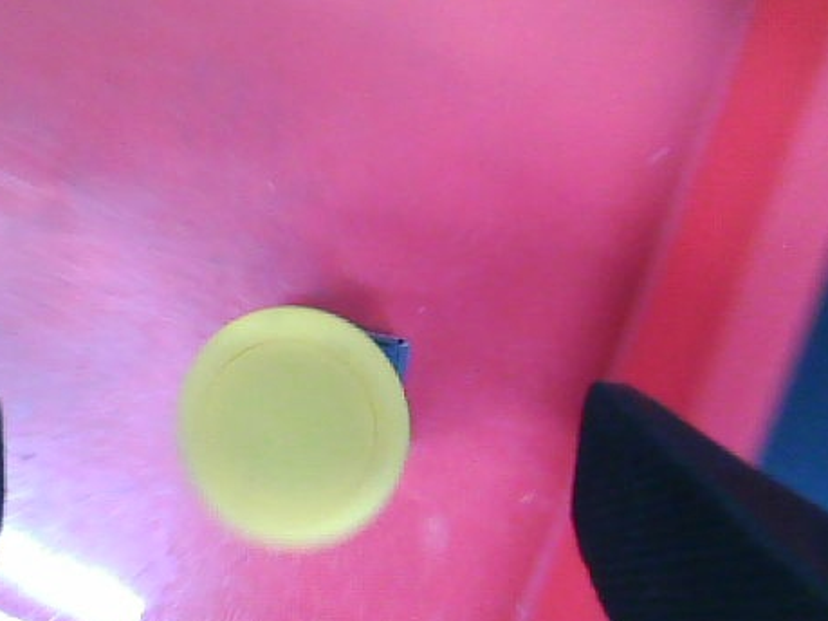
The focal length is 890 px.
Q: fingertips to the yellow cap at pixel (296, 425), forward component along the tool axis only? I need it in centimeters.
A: 2.7cm
